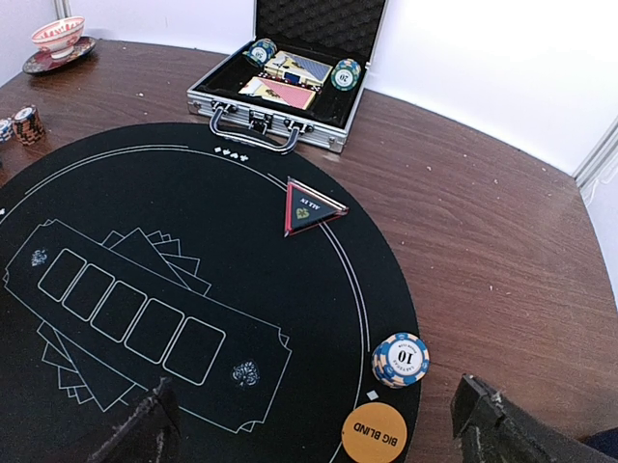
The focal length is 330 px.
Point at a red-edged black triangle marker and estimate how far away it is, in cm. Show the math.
Pixel: (310, 207)
Endpoints: (286, 206), (347, 210)
Size in the image = √((347 - 286)² + (210 - 206)²) = 61 px
True size ≈ 6.0 cm
Distance from the camera = focal length · true size / size in the image = 330 · 6.0 / 61 = 32.5 cm
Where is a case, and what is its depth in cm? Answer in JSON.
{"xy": [324, 31], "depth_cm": 45.5}
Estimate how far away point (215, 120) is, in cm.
35.2
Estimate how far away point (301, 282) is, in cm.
26.8
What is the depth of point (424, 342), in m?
0.254
